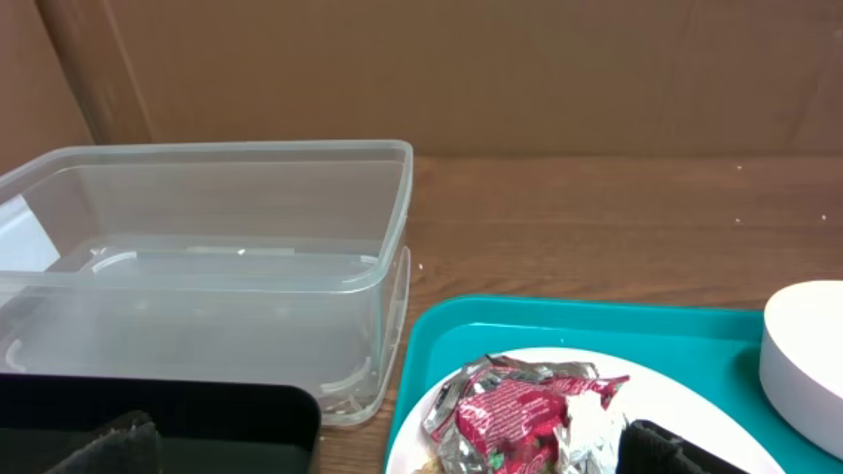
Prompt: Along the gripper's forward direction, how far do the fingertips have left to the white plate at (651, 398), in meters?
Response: I'd say 0.14 m.

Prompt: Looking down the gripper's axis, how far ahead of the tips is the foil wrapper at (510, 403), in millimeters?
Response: Approx. 88 mm.

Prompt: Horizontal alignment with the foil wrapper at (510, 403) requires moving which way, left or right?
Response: Right for the foil wrapper at (510, 403).

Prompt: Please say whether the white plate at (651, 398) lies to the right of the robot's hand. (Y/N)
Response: Y

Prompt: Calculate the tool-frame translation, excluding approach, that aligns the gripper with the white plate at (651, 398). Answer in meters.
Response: To center the white plate at (651, 398) on the tool axis, the gripper moves 0.15 m to the right and 0.11 m down.

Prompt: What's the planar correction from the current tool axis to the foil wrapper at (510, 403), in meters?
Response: Go 0.05 m to the right and 0.07 m down.

